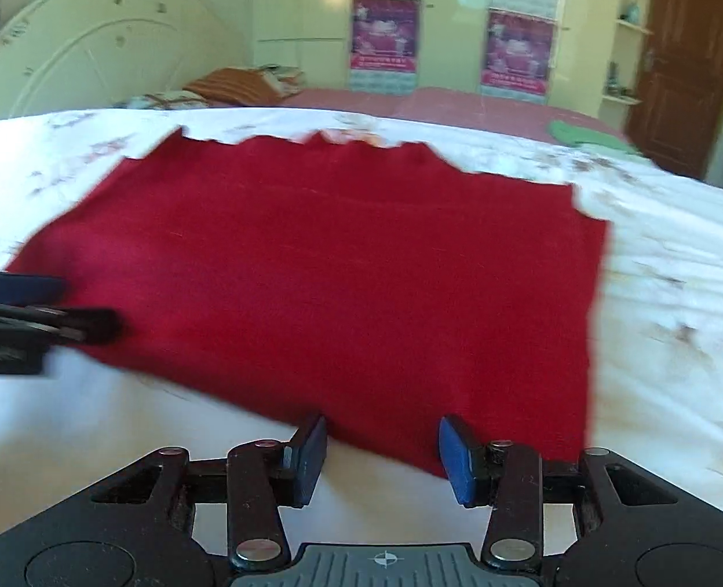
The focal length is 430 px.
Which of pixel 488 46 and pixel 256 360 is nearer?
pixel 256 360

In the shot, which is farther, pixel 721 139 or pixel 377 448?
pixel 721 139

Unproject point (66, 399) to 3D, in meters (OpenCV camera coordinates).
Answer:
(-0.136, 0.045, 0.160)

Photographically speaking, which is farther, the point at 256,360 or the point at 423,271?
the point at 423,271

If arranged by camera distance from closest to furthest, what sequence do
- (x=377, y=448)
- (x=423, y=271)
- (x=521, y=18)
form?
1. (x=377, y=448)
2. (x=423, y=271)
3. (x=521, y=18)

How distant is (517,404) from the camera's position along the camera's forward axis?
136 millimetres

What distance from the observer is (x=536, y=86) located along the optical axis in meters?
2.078

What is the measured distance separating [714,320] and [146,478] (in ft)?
0.969

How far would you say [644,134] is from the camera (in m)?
2.395

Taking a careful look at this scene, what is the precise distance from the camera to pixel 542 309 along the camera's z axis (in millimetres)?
186

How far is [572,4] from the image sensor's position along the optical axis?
173.5cm

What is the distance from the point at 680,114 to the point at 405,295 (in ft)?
10.737

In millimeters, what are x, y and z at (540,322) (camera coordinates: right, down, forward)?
(79, 12, 179)

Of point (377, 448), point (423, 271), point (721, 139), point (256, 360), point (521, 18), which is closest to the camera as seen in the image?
point (377, 448)

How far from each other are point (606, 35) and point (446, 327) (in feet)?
8.338

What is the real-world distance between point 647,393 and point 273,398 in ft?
0.542

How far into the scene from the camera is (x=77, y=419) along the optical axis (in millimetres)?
152

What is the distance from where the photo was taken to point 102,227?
0.245 metres

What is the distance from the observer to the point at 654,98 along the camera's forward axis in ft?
7.284

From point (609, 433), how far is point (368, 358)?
0.341 feet

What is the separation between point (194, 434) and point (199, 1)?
6.924 ft

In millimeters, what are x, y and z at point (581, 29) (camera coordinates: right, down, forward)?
(1165, -1479, 1812)

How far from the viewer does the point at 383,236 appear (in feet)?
0.670
